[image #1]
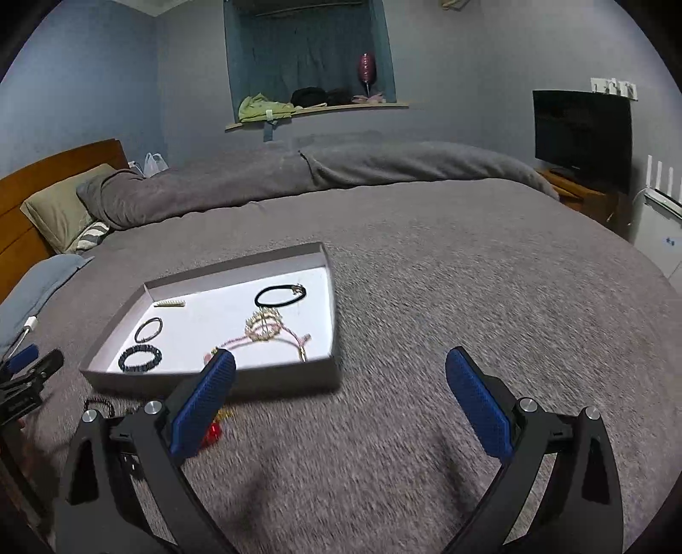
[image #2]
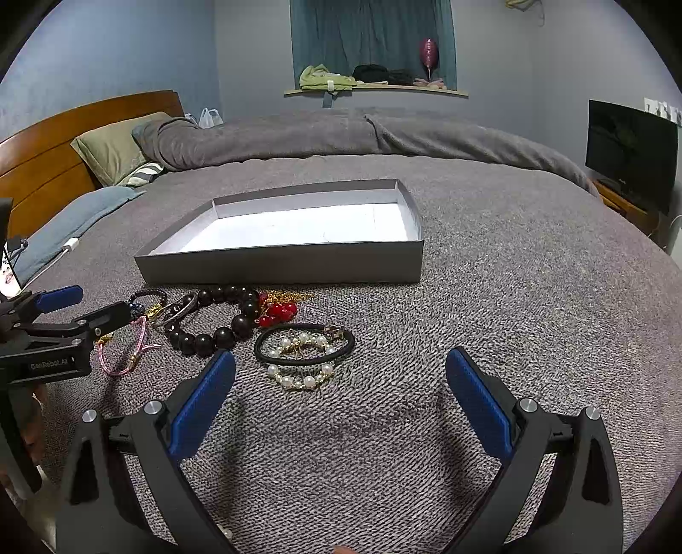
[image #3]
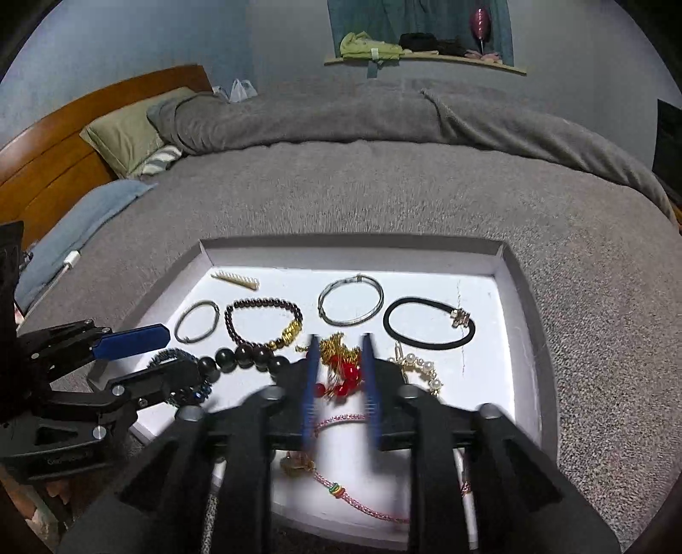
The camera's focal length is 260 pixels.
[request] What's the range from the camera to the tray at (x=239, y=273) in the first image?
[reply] Its depth is about 333 millimetres.
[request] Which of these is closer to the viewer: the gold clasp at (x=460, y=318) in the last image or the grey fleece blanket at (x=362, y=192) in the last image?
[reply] The gold clasp, it seems.
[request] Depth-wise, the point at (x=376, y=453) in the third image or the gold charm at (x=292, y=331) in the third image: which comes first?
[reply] It's the point at (x=376, y=453) in the third image.
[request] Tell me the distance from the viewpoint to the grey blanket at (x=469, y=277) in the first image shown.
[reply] That's 276 millimetres.
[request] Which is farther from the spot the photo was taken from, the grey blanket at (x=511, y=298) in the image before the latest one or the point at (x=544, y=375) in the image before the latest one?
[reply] The grey blanket at (x=511, y=298) in the image before the latest one sits farther back.
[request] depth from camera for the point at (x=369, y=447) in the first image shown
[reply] Roughly 135 millimetres from the viewpoint.
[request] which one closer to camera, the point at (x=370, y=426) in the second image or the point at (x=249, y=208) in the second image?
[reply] It's the point at (x=370, y=426) in the second image.
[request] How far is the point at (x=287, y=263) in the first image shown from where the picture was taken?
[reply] Depth: 332 millimetres.
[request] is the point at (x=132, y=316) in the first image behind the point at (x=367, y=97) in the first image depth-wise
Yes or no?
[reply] No.
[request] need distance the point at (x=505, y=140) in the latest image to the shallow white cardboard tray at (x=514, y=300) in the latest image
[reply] Roughly 494 millimetres.
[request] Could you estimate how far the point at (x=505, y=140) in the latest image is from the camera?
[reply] It's 430 millimetres away.
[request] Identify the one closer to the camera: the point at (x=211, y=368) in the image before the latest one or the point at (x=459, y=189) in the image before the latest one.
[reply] The point at (x=211, y=368) in the image before the latest one, it seems.
